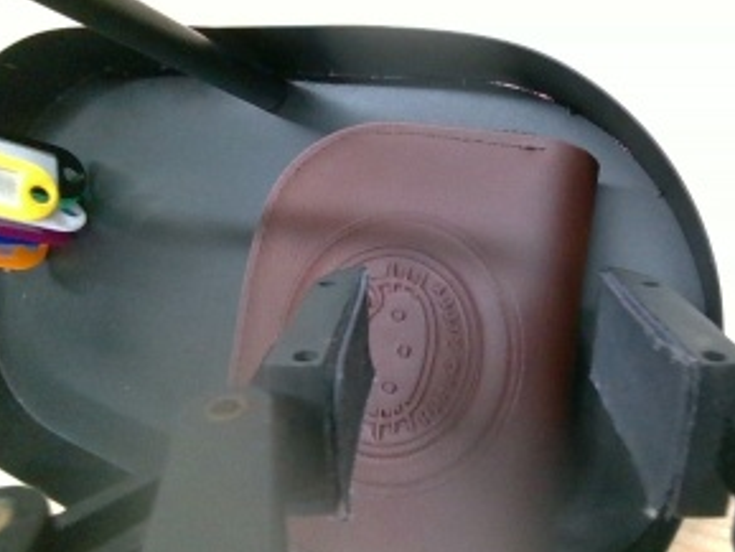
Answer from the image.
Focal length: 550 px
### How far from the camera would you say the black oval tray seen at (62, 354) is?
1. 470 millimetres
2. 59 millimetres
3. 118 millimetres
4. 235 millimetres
4.

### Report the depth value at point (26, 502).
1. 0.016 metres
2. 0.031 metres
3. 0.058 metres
3.

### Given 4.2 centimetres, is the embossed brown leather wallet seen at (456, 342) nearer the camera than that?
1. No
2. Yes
1.

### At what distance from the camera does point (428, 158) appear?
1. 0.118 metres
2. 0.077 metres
1.

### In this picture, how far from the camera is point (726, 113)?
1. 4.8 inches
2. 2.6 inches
1.

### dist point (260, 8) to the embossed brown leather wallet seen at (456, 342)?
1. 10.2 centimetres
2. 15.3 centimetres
2.

